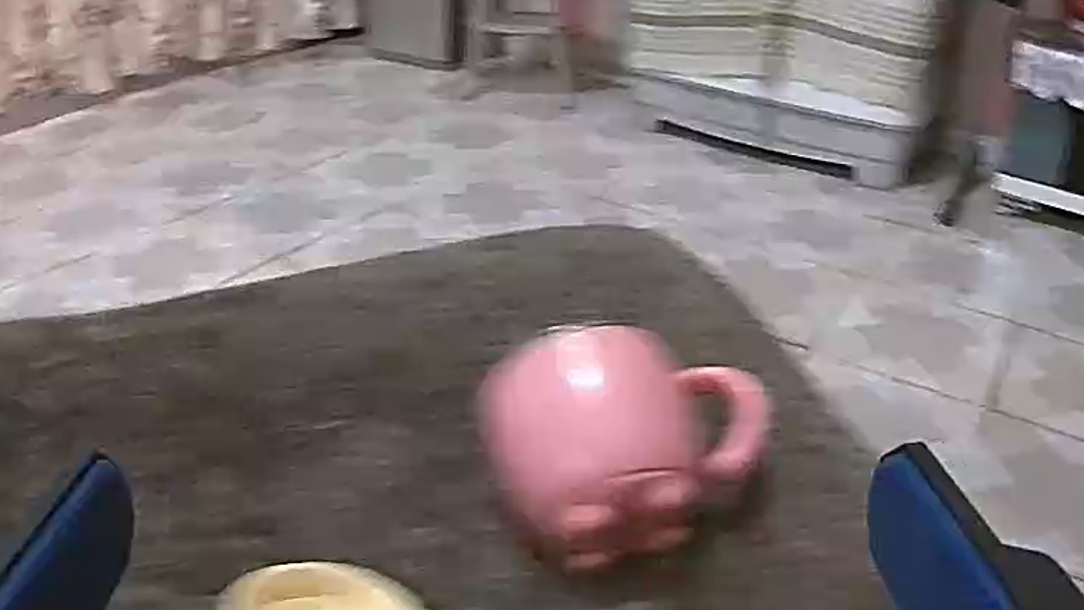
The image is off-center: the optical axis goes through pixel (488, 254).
Q1. Can you work out the 3D position of the pink mug relative to the camera? Please use x right, y down, z forward and give the numbers in centimetres.
A1. [3.2, 7.4, 30.6]

